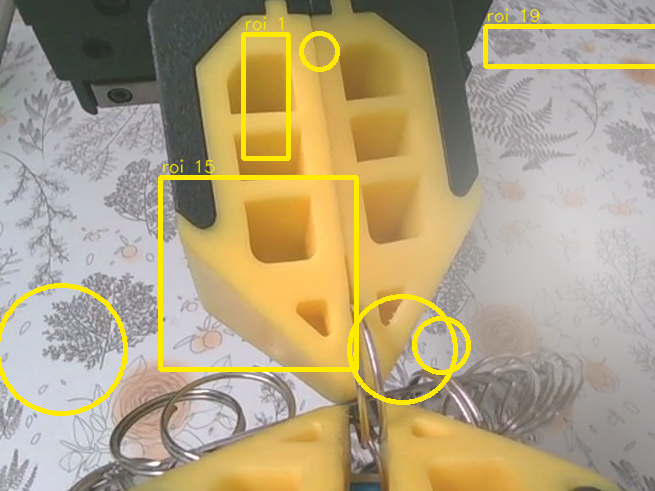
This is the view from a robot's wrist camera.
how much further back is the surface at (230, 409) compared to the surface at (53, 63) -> 16.5cm
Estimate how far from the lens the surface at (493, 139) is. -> 41.4cm
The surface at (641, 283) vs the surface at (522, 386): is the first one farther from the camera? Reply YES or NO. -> YES
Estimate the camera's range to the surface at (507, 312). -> 32.2cm
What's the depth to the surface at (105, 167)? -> 38.0cm
